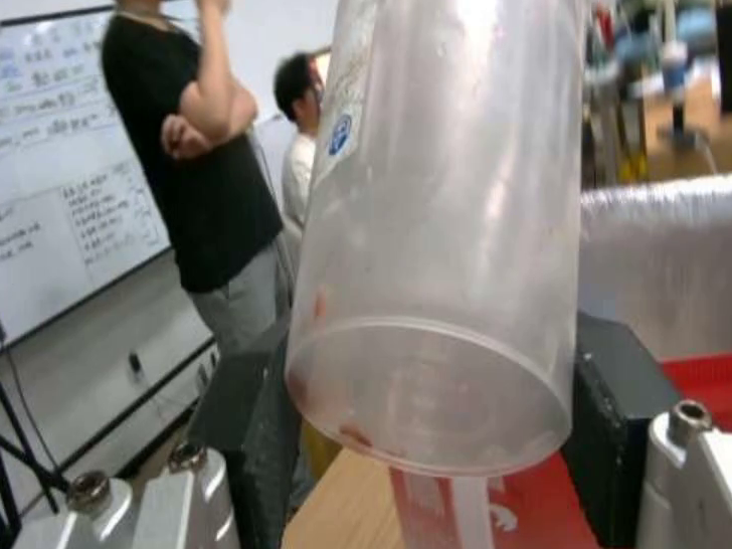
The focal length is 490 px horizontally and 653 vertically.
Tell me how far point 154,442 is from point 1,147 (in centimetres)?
121.0

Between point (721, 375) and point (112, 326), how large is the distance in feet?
8.276

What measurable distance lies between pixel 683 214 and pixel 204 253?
1.190 metres

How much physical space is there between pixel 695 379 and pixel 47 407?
8.355ft

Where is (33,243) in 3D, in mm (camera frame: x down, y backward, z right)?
(-94, -2005, -1360)

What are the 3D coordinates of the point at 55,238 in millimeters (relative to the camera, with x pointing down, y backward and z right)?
(-112, -2054, -1300)

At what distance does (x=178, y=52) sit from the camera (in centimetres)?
128.1

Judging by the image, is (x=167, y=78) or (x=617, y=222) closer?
(x=617, y=222)

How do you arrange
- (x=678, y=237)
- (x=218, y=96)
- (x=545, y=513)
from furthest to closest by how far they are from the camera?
(x=218, y=96), (x=678, y=237), (x=545, y=513)

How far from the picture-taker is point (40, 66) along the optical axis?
2.009 metres

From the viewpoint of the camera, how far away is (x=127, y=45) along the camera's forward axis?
4.080ft

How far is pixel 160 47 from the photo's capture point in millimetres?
1259

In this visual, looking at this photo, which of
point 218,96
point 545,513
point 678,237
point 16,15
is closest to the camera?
point 545,513

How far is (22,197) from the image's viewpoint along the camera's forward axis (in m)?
1.970

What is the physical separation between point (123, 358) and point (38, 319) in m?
0.428

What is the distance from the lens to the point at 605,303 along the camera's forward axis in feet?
1.312

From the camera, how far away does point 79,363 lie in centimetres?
226.1

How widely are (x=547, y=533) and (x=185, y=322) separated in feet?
8.310

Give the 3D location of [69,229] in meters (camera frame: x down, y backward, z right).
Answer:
(-0.142, -2.085, -1.259)

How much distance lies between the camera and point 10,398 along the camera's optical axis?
6.813 ft

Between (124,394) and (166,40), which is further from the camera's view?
(124,394)

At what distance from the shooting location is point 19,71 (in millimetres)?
1961

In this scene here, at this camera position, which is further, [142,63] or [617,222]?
[142,63]
